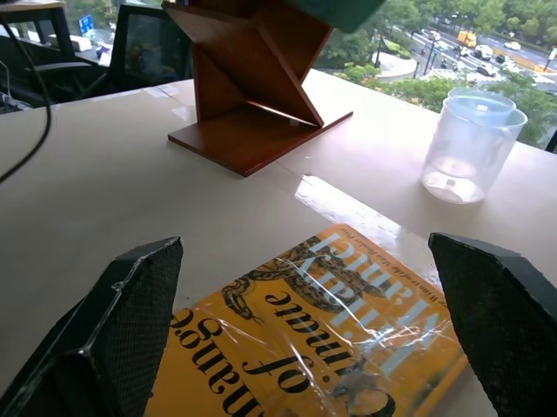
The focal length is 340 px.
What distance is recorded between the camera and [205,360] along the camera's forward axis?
21.8cm

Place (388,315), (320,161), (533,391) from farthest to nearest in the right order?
(320,161), (388,315), (533,391)

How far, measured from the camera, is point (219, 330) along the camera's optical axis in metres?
0.23

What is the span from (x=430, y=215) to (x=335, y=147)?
0.17 m

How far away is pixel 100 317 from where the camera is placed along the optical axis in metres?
0.06

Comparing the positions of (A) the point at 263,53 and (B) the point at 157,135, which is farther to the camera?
(B) the point at 157,135

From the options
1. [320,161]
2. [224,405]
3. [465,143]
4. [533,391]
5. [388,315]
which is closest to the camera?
[533,391]

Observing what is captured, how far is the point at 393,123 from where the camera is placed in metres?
0.55

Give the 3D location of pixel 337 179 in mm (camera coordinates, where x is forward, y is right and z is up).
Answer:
(411, 76, 35)

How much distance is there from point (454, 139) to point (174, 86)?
19.53 inches

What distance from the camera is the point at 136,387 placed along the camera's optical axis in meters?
0.07

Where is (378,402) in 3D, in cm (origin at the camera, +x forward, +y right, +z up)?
(19.9, 6.1, -11.4)

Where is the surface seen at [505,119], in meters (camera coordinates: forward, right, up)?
(0.349, 0.238, 0.092)

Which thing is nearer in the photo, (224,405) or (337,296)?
(224,405)

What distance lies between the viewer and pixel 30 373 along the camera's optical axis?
0.06m

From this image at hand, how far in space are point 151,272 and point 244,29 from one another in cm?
31.9

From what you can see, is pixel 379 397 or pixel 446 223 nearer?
pixel 379 397

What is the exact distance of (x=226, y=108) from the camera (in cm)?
52.8

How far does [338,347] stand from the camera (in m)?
0.23

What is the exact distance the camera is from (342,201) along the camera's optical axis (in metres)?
0.37

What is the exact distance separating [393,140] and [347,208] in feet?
0.65

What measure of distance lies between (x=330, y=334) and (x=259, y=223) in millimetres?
131

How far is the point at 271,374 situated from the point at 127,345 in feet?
0.55
